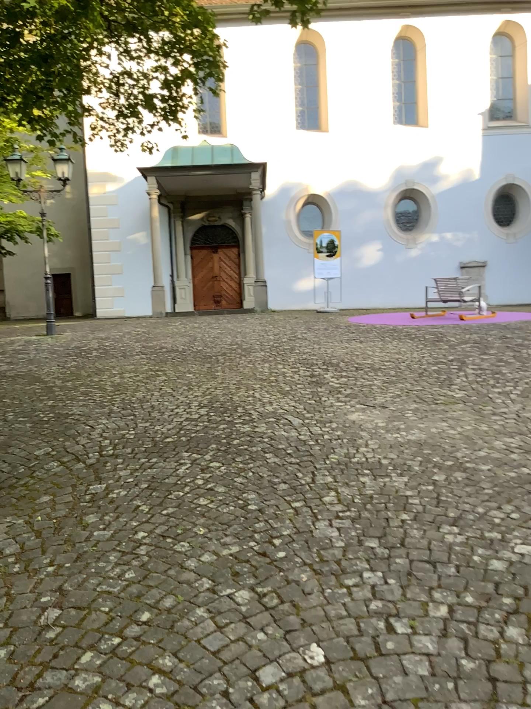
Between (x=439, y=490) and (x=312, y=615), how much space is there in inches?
53.1

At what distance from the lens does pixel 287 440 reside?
4.31 metres

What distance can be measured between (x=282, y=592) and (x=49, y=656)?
32.7 inches

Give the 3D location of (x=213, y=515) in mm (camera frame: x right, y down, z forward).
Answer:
(-263, 859, 2996)

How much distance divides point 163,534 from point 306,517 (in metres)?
0.70

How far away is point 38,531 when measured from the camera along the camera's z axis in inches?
117

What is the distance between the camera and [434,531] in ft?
8.74

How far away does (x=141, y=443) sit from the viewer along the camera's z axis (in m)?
4.42

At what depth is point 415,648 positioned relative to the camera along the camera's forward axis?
1.85 metres

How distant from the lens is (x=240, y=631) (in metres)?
1.99

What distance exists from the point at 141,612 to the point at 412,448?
231 centimetres

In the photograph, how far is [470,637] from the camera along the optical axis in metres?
1.90

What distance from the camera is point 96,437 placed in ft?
15.2

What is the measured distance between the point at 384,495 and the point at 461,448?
977 millimetres

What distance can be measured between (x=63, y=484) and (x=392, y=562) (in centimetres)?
216

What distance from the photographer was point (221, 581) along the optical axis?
2.33 m

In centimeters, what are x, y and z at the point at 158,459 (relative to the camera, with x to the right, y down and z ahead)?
(-73, 77, 400)

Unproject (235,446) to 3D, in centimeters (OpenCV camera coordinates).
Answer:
(-21, 71, 422)
